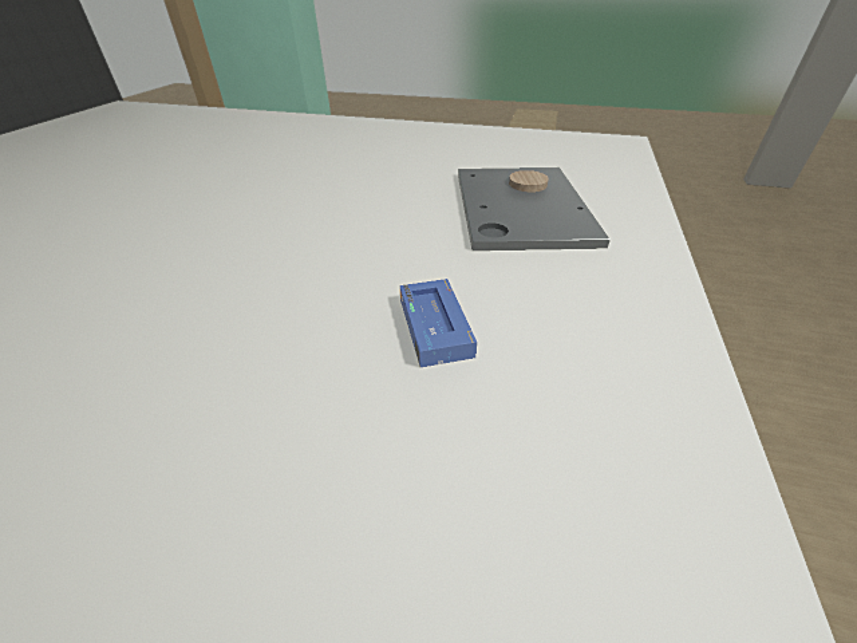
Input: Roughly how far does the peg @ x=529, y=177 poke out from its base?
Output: 0.008 metres
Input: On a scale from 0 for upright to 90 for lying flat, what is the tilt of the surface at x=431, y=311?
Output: 90°
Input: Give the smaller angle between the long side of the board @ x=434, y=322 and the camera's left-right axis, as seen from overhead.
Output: 77°
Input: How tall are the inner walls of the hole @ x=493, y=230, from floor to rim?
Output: 0.006 metres
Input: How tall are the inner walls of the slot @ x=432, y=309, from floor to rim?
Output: 0.005 metres
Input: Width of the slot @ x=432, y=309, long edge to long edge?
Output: 0.018 metres
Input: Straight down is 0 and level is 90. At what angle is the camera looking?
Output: 50°
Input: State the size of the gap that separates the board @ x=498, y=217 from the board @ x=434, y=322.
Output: 0.067 metres
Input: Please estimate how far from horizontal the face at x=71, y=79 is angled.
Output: 90°
